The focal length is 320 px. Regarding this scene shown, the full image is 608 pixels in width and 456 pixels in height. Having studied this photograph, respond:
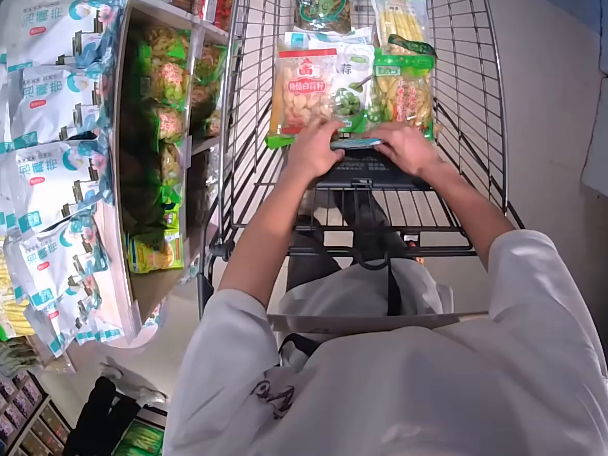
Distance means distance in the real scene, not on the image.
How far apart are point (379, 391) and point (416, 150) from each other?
0.37 meters

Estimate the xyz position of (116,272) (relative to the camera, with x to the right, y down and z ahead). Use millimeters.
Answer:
(-441, 105, 645)

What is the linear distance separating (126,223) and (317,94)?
26.37 inches

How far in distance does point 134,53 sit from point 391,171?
2.304 ft

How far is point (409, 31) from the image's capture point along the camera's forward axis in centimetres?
62.1

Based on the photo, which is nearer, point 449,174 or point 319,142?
point 449,174

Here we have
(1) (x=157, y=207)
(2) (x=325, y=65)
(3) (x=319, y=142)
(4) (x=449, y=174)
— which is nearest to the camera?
(4) (x=449, y=174)

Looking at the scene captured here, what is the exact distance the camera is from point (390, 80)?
0.63 meters

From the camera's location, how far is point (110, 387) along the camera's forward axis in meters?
2.06

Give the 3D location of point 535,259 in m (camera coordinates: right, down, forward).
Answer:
(0.263, 0.036, 0.287)

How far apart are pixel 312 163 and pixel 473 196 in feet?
0.80

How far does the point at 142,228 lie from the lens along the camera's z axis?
0.88m

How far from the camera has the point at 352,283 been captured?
22.22 inches

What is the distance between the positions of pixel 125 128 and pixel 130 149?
0.07 m

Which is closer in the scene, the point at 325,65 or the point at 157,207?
the point at 325,65

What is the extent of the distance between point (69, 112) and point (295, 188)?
0.43m

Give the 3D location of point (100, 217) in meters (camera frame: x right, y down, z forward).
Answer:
(-0.461, -0.022, 0.606)

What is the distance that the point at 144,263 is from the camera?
0.92 metres

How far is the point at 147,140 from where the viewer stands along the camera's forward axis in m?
0.77

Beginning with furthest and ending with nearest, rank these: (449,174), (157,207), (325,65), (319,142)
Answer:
(157,207) → (325,65) → (319,142) → (449,174)

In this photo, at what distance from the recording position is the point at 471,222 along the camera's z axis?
1.295 ft

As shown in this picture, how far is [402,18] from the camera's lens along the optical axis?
0.61m
